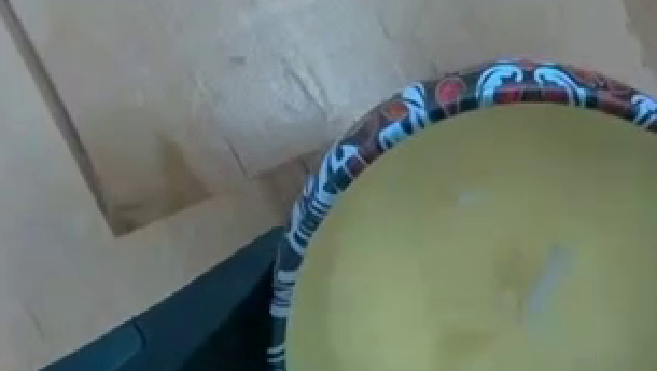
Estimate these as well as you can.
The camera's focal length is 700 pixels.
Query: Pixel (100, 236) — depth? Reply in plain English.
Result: Around 12cm.
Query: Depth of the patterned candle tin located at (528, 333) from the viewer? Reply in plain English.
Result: Maybe 9cm.
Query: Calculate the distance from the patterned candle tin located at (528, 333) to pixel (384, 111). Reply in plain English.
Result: About 3cm, straight-line.
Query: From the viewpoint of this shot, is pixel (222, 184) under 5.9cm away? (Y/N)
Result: N
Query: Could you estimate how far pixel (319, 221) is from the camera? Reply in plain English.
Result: It's about 8cm away.
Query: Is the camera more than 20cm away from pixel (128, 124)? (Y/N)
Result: N
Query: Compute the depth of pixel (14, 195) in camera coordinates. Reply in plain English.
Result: About 12cm.
